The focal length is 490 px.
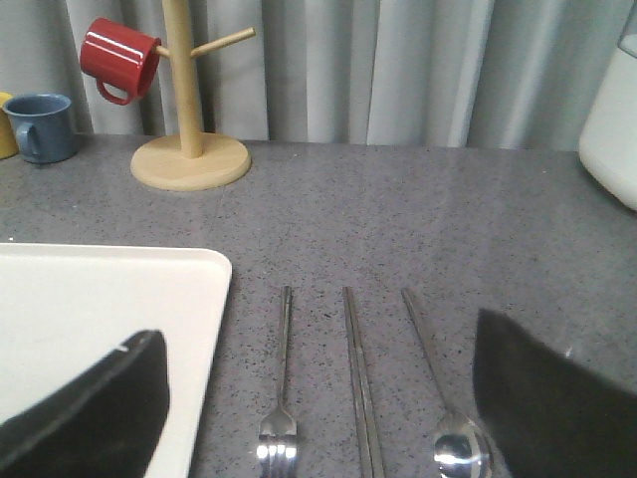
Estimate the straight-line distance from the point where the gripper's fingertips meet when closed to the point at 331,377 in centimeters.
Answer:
26.2

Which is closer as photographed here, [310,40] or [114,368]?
[114,368]

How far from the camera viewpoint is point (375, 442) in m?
0.32

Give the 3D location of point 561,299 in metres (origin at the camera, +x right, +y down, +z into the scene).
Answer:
(0.223, 0.065, 0.448)

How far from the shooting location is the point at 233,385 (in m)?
0.36

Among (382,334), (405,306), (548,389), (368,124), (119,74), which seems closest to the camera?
(548,389)

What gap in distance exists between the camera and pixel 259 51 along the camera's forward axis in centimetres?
64.5

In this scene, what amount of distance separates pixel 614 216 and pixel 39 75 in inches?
29.70

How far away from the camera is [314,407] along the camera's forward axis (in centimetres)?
34.4

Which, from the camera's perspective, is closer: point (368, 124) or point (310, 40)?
point (310, 40)

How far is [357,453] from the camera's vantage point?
31.8cm

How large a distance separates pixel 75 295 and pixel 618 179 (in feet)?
1.89

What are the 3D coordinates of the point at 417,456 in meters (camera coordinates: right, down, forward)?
(0.066, 0.147, 0.318)

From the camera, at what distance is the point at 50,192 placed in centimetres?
56.7

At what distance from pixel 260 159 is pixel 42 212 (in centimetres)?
26.5

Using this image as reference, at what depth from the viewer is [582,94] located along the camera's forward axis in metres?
0.68

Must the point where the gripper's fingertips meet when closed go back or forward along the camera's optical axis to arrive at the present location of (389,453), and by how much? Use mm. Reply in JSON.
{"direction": "forward", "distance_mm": 202}

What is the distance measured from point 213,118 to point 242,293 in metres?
0.36

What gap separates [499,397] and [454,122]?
0.64 m

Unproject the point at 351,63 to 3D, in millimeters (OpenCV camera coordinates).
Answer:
(49, -221, 663)

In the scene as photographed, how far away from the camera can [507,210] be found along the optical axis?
1.879 feet

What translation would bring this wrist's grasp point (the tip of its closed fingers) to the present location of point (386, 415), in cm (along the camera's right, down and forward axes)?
(4.6, 9.8, 22.5)

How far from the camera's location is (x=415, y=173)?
643 millimetres

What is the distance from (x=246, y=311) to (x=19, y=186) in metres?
0.34

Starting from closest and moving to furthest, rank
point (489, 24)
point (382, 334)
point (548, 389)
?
point (548, 389) → point (382, 334) → point (489, 24)

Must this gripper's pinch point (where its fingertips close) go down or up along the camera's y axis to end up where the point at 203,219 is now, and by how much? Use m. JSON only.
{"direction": "up", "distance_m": 0.041}

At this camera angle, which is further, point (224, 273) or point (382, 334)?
point (224, 273)
